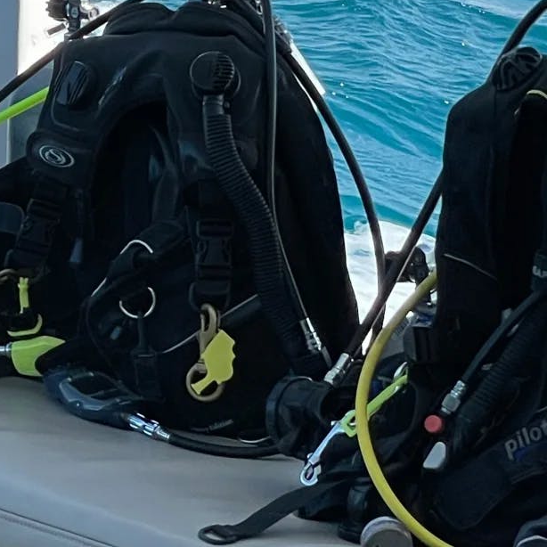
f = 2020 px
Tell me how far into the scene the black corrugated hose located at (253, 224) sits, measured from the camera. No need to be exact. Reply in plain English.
About 2.3 meters.
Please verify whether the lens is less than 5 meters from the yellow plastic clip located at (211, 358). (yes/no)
Yes.
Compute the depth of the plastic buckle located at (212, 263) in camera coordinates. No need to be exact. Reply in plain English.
The camera is 2.4 meters from the plastic buckle located at (212, 263).
